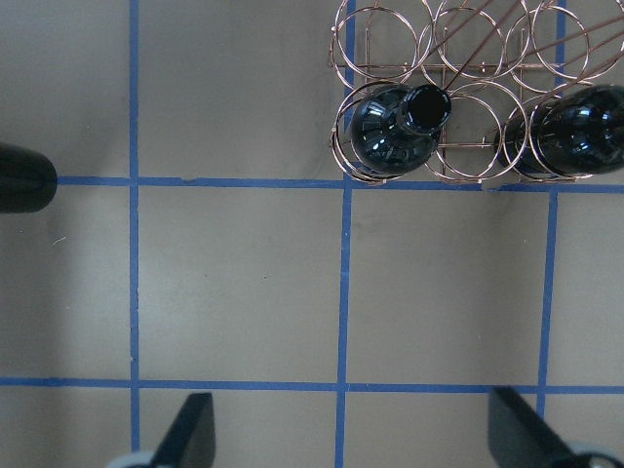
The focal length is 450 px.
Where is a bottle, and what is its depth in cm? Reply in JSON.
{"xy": [397, 122], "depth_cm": 29.0}
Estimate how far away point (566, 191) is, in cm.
51.9
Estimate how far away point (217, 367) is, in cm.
53.4
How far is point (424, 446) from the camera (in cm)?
54.3
